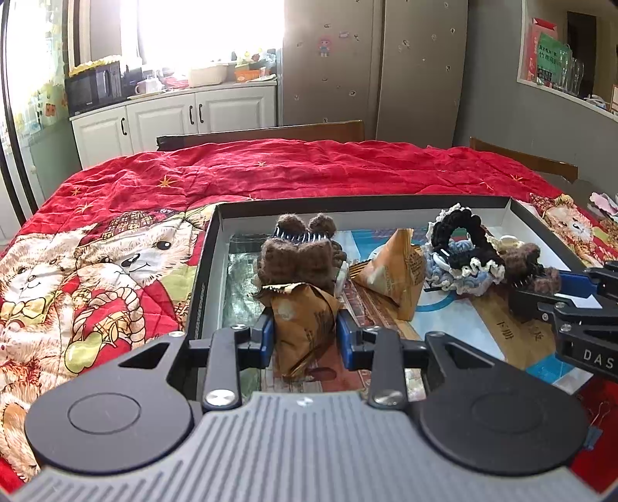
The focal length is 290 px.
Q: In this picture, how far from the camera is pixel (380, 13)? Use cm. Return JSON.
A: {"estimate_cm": 92.8}
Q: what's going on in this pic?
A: A gripper's jaws are around a brown paper packet over a shallow black-rimmed box holding another packet, fuzzy clips and hair ties, on a table with a red festive cloth in a kitchen.
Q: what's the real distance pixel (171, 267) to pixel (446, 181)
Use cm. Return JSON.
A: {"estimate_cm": 37.9}
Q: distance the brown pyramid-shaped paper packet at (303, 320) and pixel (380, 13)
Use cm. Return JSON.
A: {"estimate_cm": 136.4}
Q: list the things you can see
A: A black-rimmed box, brown paper packets, fuzzy brown hair clips, hair ties, a black and grey gripper, a red patterned tablecloth, chairs, white cabinets, a microwave and a fridge.
